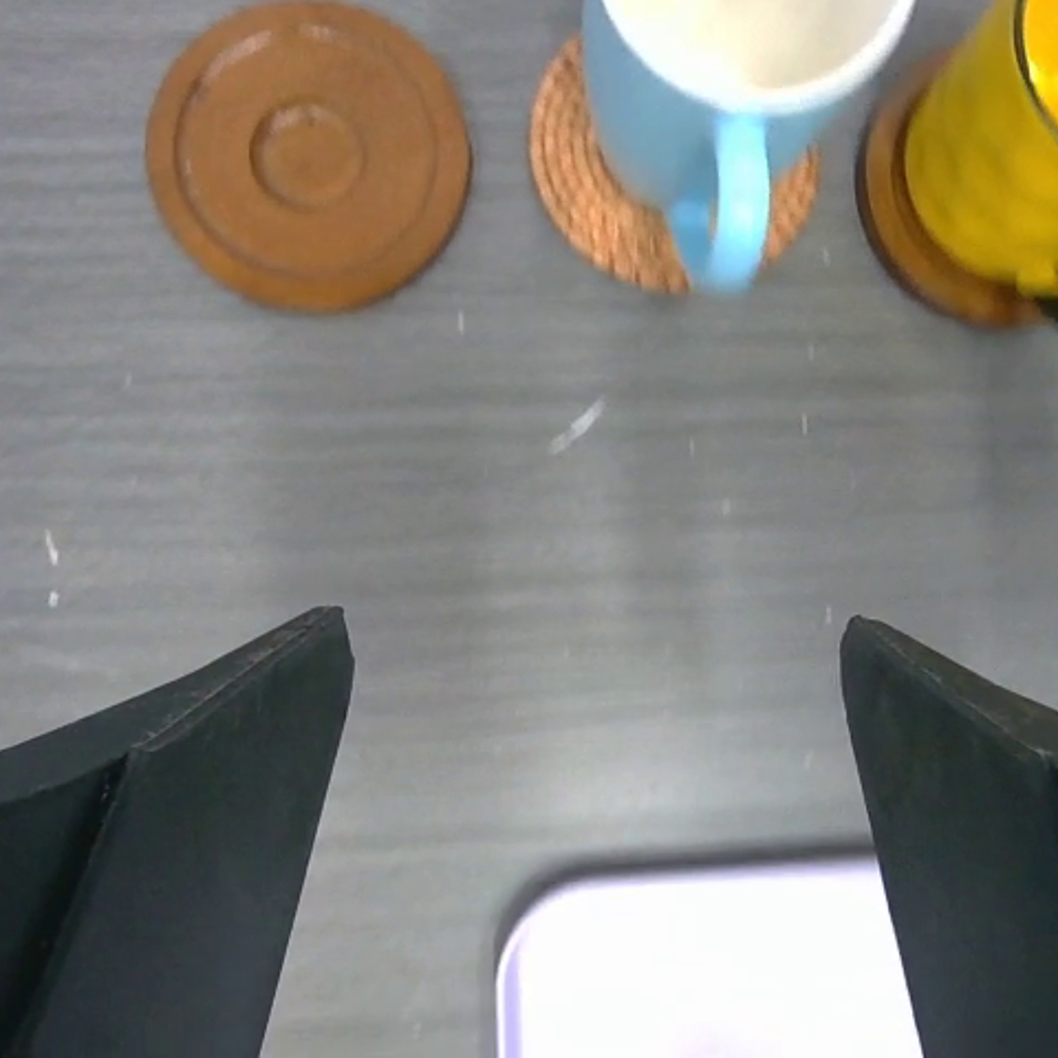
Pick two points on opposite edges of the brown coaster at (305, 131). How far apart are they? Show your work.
Physical size ~ 11.0 cm
Opposite edges: (146, 156), (470, 156)
Size in pixels = 470 - 146 = 324 px
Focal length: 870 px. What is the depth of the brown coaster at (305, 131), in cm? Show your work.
Distance from the camera = focal length * physical size / size in pixels = 870 * 11.0 / 324 = 29.5 cm
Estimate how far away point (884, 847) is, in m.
0.13
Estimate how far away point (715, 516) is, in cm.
31.3
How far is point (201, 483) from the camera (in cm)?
29.9
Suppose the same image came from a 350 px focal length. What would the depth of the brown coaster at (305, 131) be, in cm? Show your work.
Distance from the camera = focal length * physical size / size in pixels = 350 * 11.0 / 324 = 11.9 cm
